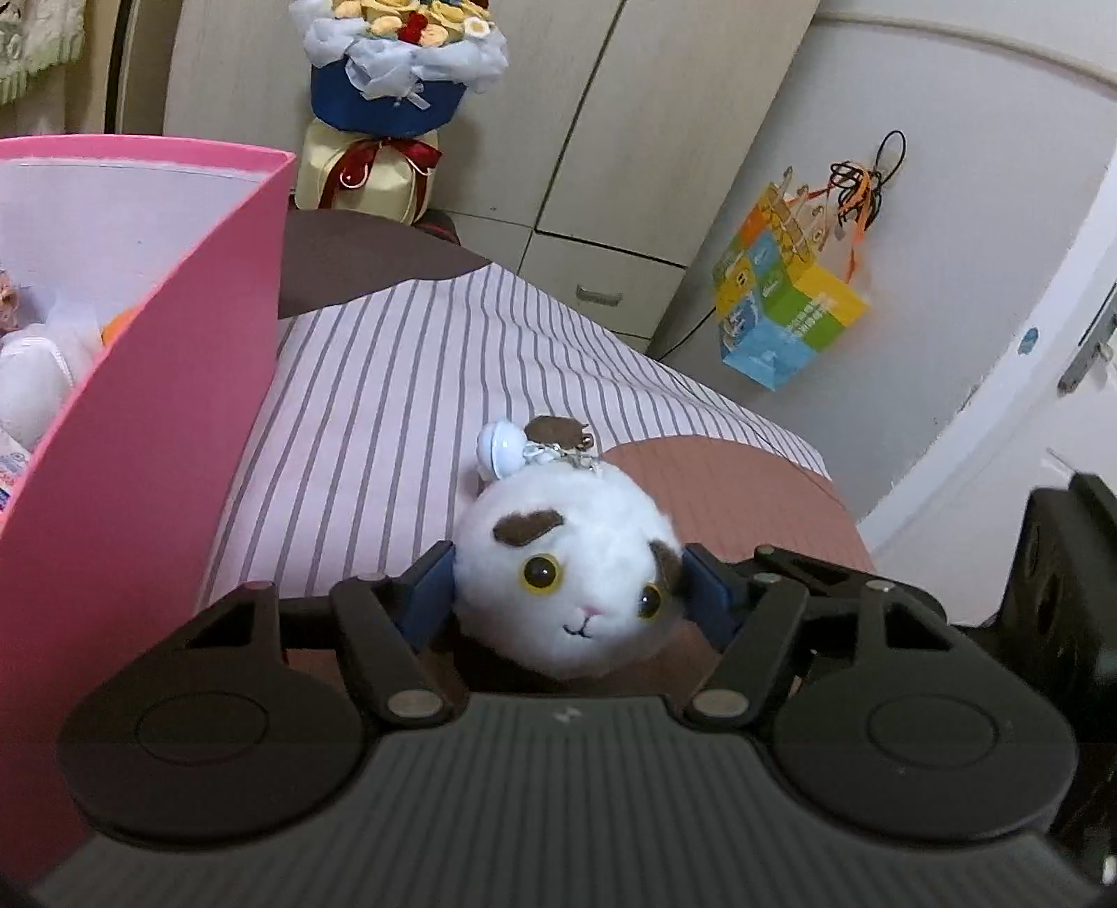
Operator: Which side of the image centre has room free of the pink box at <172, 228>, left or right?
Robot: Right
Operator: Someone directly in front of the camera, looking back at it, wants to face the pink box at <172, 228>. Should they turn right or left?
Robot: Right
